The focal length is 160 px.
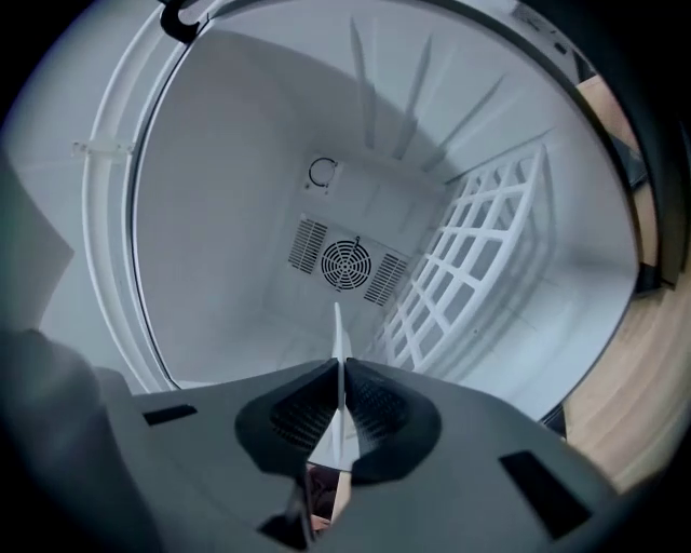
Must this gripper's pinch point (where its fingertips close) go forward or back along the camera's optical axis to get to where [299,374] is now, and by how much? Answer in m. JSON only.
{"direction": "back", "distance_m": 0.028}

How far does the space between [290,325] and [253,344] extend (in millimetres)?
83

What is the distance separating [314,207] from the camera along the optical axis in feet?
0.80

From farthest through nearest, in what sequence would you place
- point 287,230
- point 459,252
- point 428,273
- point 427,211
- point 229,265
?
1. point 287,230
2. point 427,211
3. point 229,265
4. point 428,273
5. point 459,252

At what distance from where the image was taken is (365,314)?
0.951 feet

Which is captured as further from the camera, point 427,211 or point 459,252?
point 427,211

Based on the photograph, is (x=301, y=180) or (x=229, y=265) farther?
(x=301, y=180)

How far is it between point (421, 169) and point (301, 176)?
177 millimetres

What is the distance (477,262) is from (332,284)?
0.719 feet

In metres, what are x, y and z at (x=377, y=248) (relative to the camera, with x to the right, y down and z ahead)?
(0.050, -0.045, 0.249)

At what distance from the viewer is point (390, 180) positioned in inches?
8.43

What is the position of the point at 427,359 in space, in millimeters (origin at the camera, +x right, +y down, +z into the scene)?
(58, 58, 101)

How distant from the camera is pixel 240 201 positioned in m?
0.16

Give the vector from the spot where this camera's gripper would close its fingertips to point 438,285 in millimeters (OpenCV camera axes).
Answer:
(87, -46, 22)

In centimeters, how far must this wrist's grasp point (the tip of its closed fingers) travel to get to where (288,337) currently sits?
22.8

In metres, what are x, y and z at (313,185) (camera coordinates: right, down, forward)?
(-0.050, -0.145, 0.233)

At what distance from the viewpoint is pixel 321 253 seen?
265 millimetres

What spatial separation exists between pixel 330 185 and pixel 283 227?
10.4 cm

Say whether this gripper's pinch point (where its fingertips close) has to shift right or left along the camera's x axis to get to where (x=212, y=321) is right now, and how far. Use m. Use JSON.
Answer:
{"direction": "left", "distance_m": 0.177}

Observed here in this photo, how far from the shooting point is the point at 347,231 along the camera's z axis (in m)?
0.25

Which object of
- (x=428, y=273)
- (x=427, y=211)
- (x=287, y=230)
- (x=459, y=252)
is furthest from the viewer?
(x=287, y=230)

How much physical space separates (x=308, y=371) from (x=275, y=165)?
23.1 centimetres

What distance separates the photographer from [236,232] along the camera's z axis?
0.579 ft

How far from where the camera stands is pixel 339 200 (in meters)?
0.23

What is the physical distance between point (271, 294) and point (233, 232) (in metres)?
0.16

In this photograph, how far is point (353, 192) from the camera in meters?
0.23

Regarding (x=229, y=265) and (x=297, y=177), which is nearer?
(x=229, y=265)
